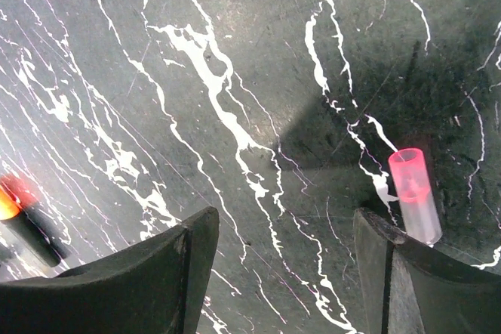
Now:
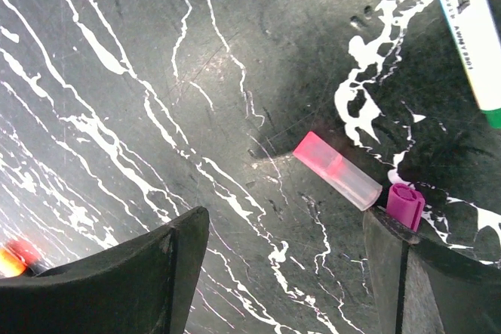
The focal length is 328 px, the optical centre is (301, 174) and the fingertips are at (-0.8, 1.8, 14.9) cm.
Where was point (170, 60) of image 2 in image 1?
out of view
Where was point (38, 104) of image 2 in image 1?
[121, 0]
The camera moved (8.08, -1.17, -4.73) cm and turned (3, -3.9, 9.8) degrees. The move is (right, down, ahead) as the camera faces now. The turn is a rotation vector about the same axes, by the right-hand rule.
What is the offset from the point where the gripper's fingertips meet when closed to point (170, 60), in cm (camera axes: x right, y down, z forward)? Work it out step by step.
In image 1: out of view, so can't triangulate
Estimated depth ≈ 14.4 cm
Right of the camera = (x - centre x) * depth / focal length = (170 - 301) * 14.4 / 328 = -5.8 cm
Down from the camera = (y - centre y) * depth / focal length = (60 - 174) * 14.4 / 328 = -5.0 cm
Offset = (right, down, depth) - fingertips = (-5.8, -5.0, 14.4) - (-0.8, 1.8, 14.9) = (-5.0, -6.8, -0.5) cm
Between the fingers? no
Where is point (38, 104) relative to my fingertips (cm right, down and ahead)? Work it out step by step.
In image 1: (121, 0)
Lens distortion: small
With the camera's turn undone = (121, 0) rotated by (-3, 3.9, -9.8) degrees = (129, 56)
Disparity in x = 129 - 38 = 91 px
Pixels from centre = 129 - 301 = -172 px
Depth = (focal length * move right - pixels from centre * move ahead) / disparity = (328 * 8.08 - (-172) * (-4.73)) / 91 = (2650.24 - 813.56) / 91 = 1836.68 / 91 = 20.2 cm
Right of the camera ≈ -16.4 cm
Down from the camera ≈ -4.4 cm
Offset = (right, down, depth) - fingertips = (-16.4, -4.4, 20.2) - (-0.8, 1.8, 14.9) = (-15.6, -6.2, 5.3) cm
Between the fingers? no
